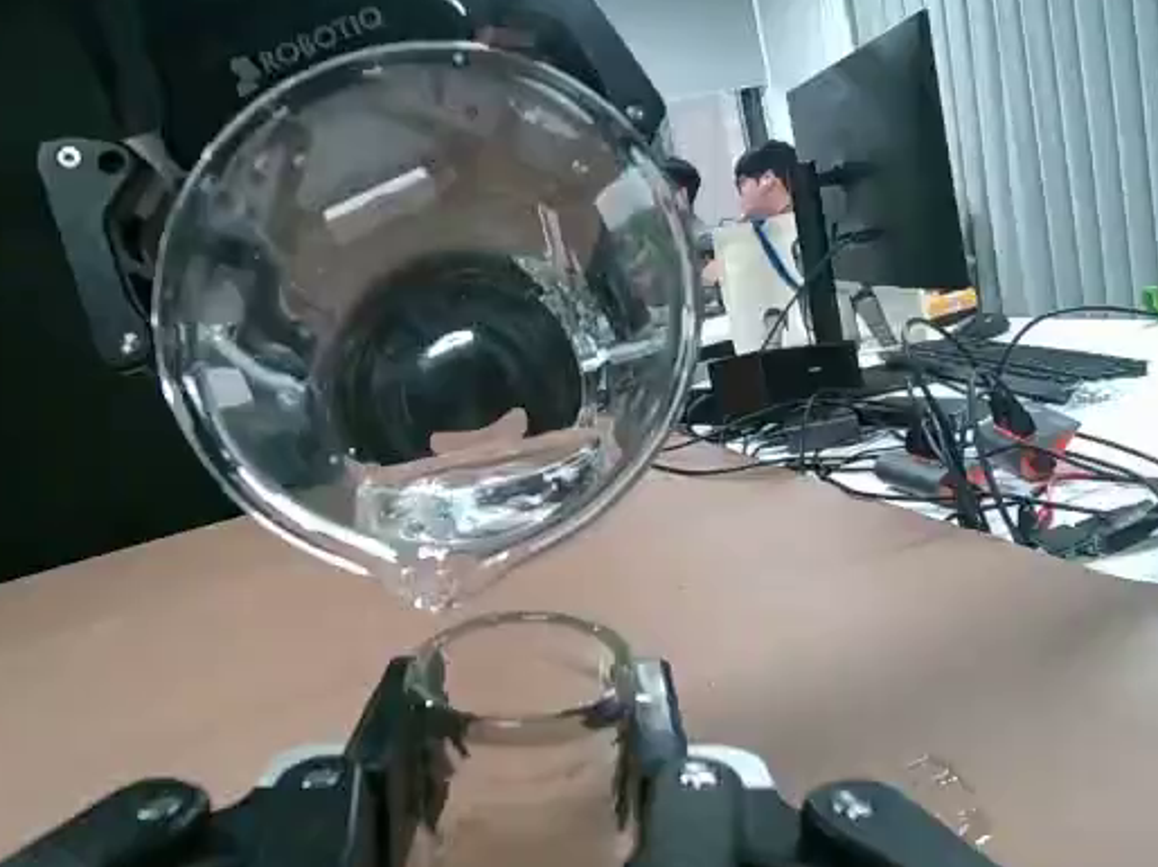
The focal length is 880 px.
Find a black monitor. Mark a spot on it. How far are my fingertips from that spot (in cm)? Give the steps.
Where the fingertips would meet: at (534, 703), depth ≈ 15.6 cm
Black monitor: at (884, 149), depth ≈ 112.6 cm
Forward = object depth − fingertip depth = 112.6 − 15.6 = 97.0 cm
Right of the fingertips ≈ 40.0 cm
Down from the fingertips ≈ -37.6 cm
Distance = √(forward² + right² + down²) = √(97.0² + 40.0² + (-37.6)²) = 111.5 cm
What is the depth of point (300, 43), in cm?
21.5
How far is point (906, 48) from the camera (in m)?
1.012
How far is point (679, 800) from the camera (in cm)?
10.3
